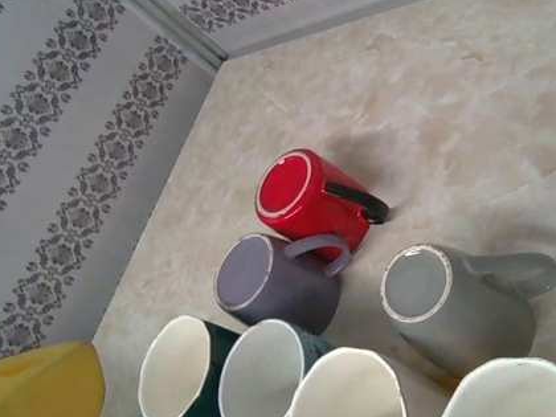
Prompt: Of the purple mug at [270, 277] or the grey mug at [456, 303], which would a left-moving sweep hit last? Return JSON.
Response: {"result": "the purple mug"}

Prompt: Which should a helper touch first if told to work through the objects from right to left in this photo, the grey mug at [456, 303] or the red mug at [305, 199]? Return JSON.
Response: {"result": "the grey mug"}

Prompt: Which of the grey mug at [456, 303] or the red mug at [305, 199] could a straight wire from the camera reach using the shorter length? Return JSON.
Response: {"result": "the grey mug"}

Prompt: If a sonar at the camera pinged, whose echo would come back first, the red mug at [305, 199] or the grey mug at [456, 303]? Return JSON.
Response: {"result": "the grey mug"}

